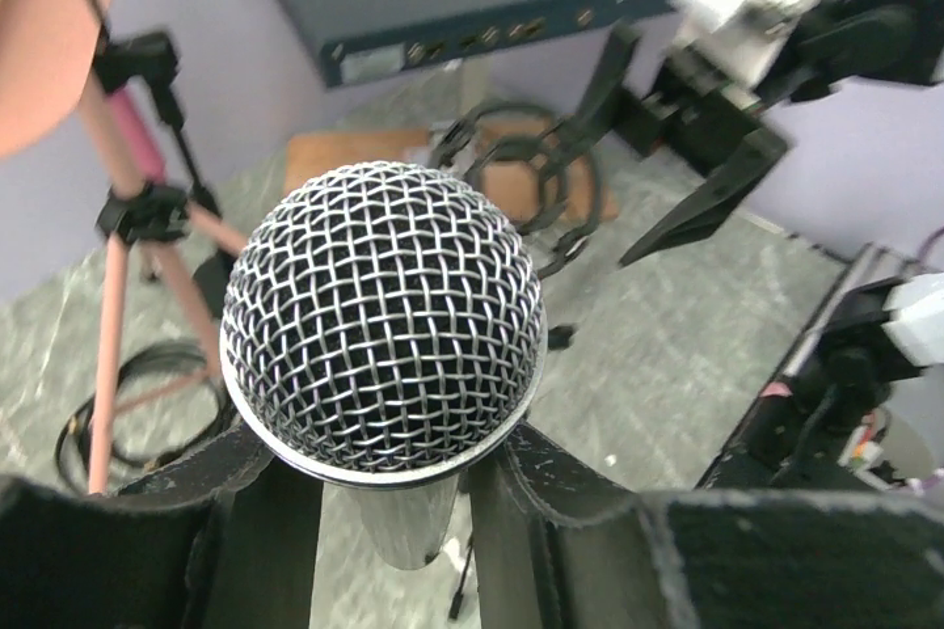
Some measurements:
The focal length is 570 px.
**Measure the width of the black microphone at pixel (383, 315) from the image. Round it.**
around 5cm

